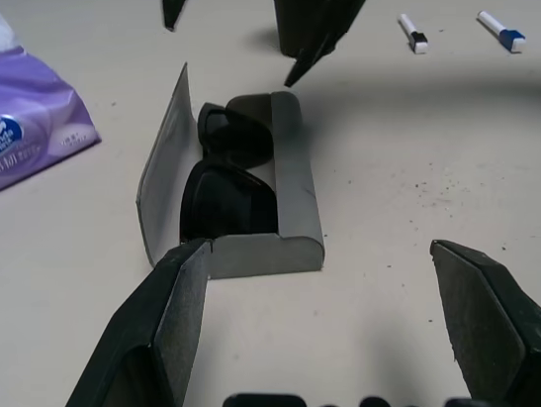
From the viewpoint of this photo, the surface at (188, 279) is 0.102 metres away.
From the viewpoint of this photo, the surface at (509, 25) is 0.413 metres away.
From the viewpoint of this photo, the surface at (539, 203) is 0.205 metres away.
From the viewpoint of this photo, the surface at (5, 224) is 0.242 metres away.
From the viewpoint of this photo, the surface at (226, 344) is 0.164 metres away.
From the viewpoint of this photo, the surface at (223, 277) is 0.192 metres away.
